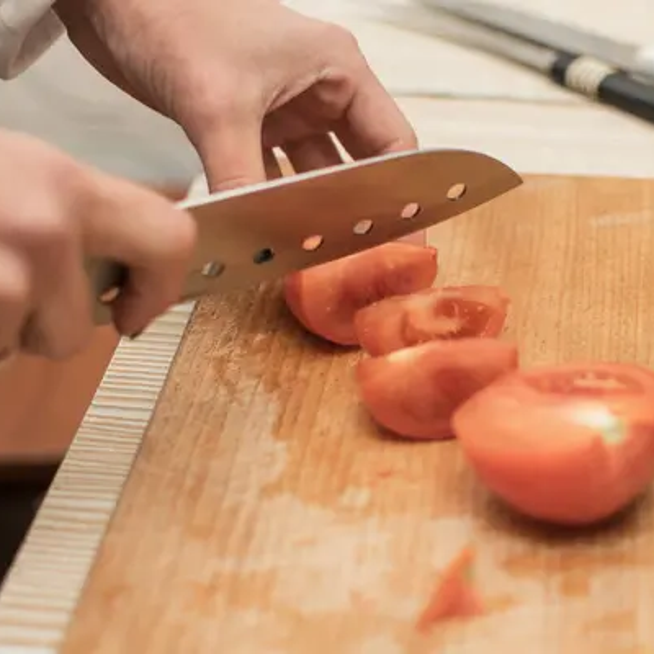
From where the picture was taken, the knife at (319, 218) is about 0.745 m away.
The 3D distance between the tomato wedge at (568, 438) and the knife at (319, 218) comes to 0.143 m.
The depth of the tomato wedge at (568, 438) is 0.665 m.
